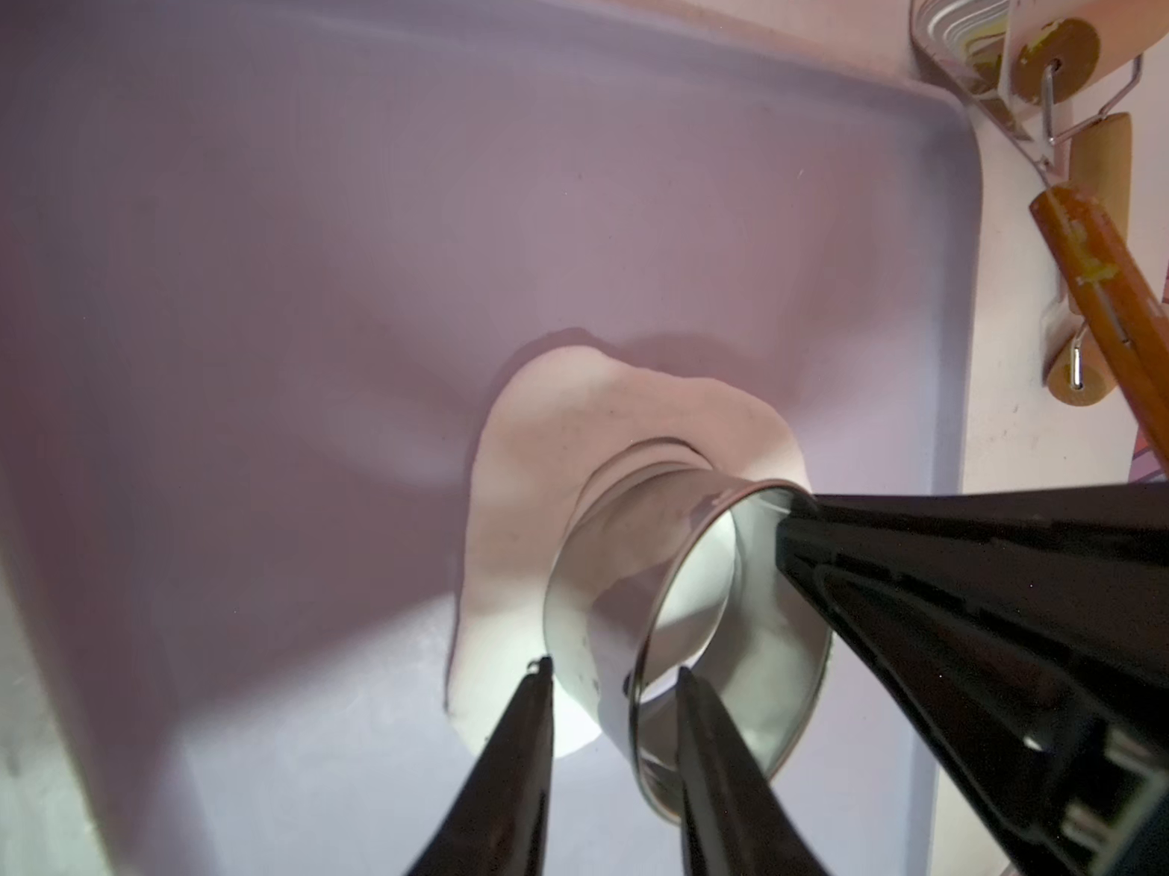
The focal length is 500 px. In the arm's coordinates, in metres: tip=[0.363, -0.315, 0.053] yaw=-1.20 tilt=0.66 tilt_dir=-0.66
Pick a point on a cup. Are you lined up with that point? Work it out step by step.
Cup: pixel (591, 586)
Spot straight below the gripper: (544, 632)
Error right in the image ~ 0.008 m
Error up in the image ~ 0.013 m
Image right, in the arm's axes = (cos(yaw), sin(yaw)) = (cos(-1.20), sin(-1.20)) = (0.362, -0.932)
Image up, in the arm's axes = (-sin(yaw), cos(yaw)) = (0.932, 0.362)
Move = error right * image right + error up * image up = 0.008 * (0.362, -0.932) + 0.013 * (0.932, 0.362) = (0.015, -0.003) m
Target = tip + move = (0.363, -0.315) + (0.015, -0.003) = (0.378, -0.318) m
Distance to move = sqrt(0.015**2 + (-0.003)**2) = 0.015 m
Lined up (within 0.02 m)? 0.015 < 0.02, so yes
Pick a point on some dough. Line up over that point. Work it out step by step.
Dough: pixel (591, 423)
Spot straight below the gripper: (544, 632)
Error right in the image ~ 0.016 m
Error up in the image ~ 0.045 m
Image right, in the arm's axes = (cos(yaw), sin(yaw)) = (cos(-1.20), sin(-1.20)) = (0.362, -0.932)
Image up, in the arm's axes = (-sin(yaw), cos(yaw)) = (0.932, 0.362)
Move = error right * image right + error up * image up = 0.016 * (0.362, -0.932) + 0.045 * (0.932, 0.362) = (0.048, 0.001) m
Target = tip + move = (0.363, -0.315) + (0.048, 0.001) = (0.411, -0.314) m
Distance to move = sqrt(0.048**2 + 0.001**2) = 0.048 m
Lined up already (within 0.02 m)? 0.048 >= 0.02, so no
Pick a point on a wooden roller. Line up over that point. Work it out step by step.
Wooden roller: pixel (1055, 50)
Spot straight below the gripper: (544, 632)
Error right in the image ~ 0.228 m
Error up in the image ~ 0.174 m
Image right, in the arm's axes = (cos(yaw), sin(yaw)) = (cos(-1.20), sin(-1.20)) = (0.362, -0.932)
Image up, in the arm's axes = (-sin(yaw), cos(yaw)) = (0.932, 0.362)
Move = error right * image right + error up * image up = 0.228 * (0.362, -0.932) + 0.174 * (0.932, 0.362) = (0.245, -0.150) m
Target = tip + move = (0.363, -0.315) + (0.245, -0.150) = (0.608, -0.465) m
Distance to move = sqrt(0.245**2 + (-0.150)**2) = 0.287 m
Lined up already (within 0.02 m)? 0.287 >= 0.02, so no
